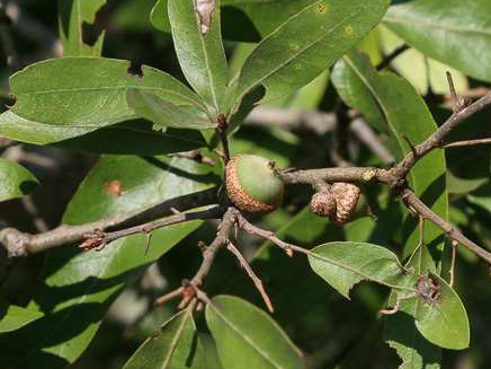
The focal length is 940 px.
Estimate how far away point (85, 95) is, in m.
0.203
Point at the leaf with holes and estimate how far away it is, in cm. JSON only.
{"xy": [95, 271], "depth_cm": 23.6}
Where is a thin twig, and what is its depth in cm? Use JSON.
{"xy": [474, 107], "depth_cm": 19.1}
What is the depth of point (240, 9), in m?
0.233
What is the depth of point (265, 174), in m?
0.206
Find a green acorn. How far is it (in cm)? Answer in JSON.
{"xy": [253, 184], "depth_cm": 20.5}
